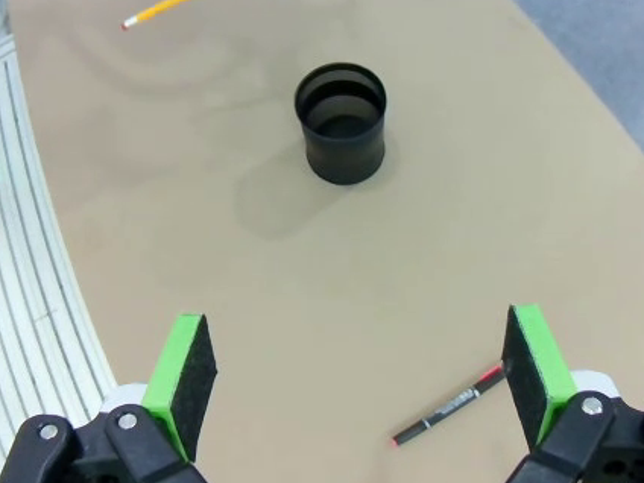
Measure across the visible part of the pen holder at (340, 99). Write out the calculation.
Real size ≈ 12.0 cm
Edges: (340, 63), (340, 184)
Size in pixels = 184 - 63 = 121 px
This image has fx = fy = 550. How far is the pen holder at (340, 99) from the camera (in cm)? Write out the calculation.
Distance from the camera = focal length × real size / size in pixels = 550 × 12.0 / 121 = 54.5 cm
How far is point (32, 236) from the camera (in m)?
0.690
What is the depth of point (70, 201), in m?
0.564
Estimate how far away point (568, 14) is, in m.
1.824
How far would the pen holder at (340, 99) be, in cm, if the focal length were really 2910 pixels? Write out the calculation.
Distance from the camera = focal length × real size / size in pixels = 2910 × 12.0 / 121 = 288.6 cm
